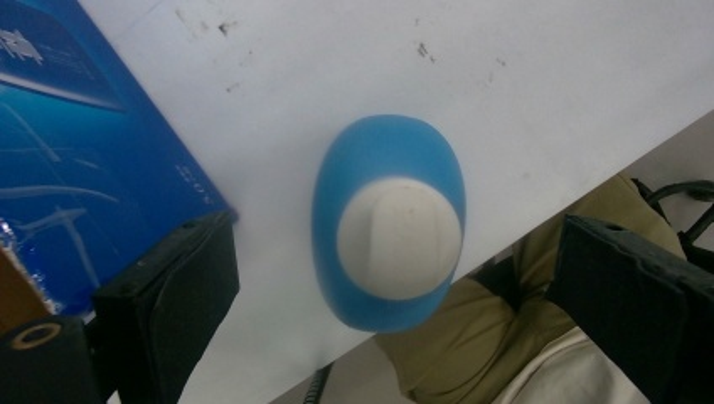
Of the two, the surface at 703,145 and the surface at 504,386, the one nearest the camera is the surface at 504,386.
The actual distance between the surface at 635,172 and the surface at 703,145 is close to 15.5 cm.
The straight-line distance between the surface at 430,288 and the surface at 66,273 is 12.4 cm.
